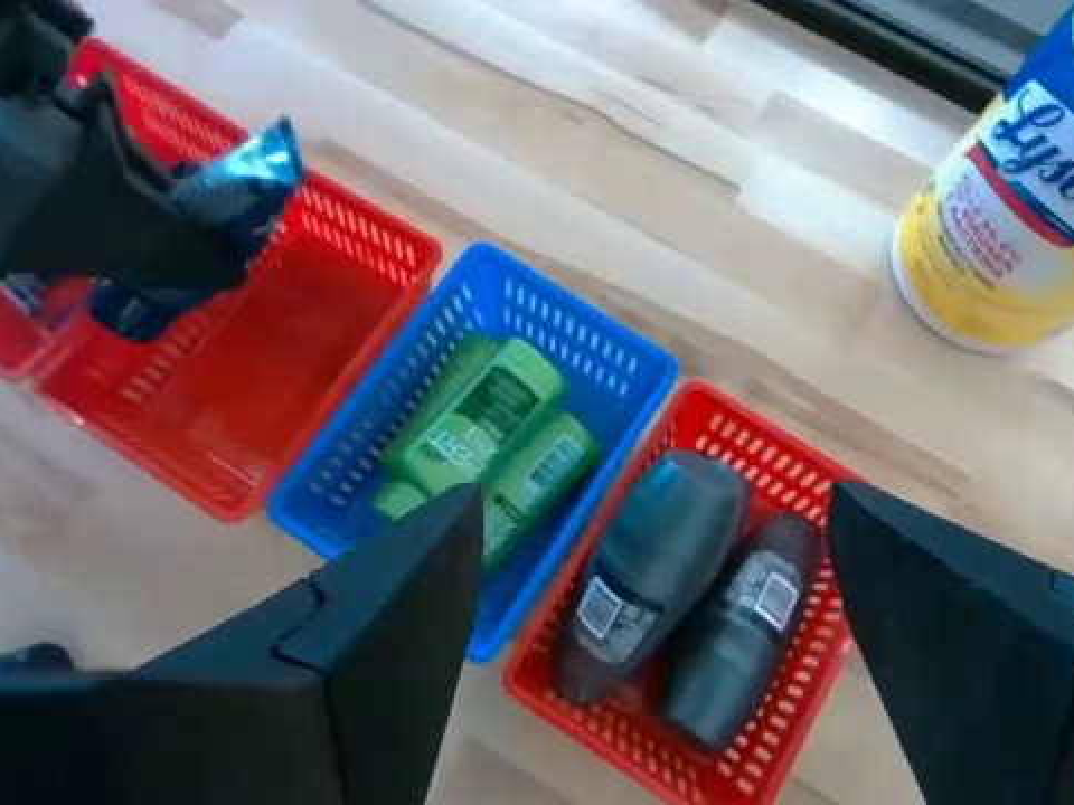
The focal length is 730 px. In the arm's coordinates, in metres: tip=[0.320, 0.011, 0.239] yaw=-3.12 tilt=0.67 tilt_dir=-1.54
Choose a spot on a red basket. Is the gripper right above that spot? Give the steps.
Red basket: pixel (708, 425)
Going straight down, the gripper lands at: (637, 591)
Offset right in the image ≈ 0.036 m
Offset up in the image ≈ 0.076 m
Image right, in the arm's axes = (cos(yaw), sin(yaw)) = (cos(-3.12), sin(-3.12)) = (-1.000, -0.022)
Image up, in the arm's axes = (-sin(yaw), cos(yaw)) = (0.022, -1.000)
Move = offset right × image right + offset up × image up = 0.036 × (-1.000, -0.022) + 0.076 × (0.022, -1.000) = (-0.034, -0.077) m
Goal = tip + move = (0.320, 0.011) + (-0.034, -0.077) = (0.286, -0.066) m
Distance to move = √((-0.034)² + (-0.077)²) = 0.084 m
Lined up (within 0.02 m)? 0.084 ≥ 0.02, so no
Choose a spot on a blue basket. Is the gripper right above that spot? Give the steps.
Blue basket: pixel (495, 300)
Going straight down, the gripper lands at: (637, 591)
Offset right in the image ≈ -0.067 m
Offset up in the image ≈ 0.142 m
Image right, in the arm's axes = (cos(yaw), sin(yaw)) = (cos(-3.12), sin(-3.12)) = (-1.000, -0.022)
Image up, in the arm's axes = (-sin(yaw), cos(yaw)) = (0.022, -1.000)
Move = offset right × image right + offset up × image up = -0.067 × (-1.000, -0.022) + 0.142 × (0.022, -1.000) = (0.070, -0.141) m
Goal = tip + move = (0.320, 0.011) + (0.070, -0.141) = (0.390, -0.130) m
Distance to move = √(0.070² + (-0.141)²) = 0.157 m
Lined up (within 0.02 m)? 0.157 ≥ 0.02, so no
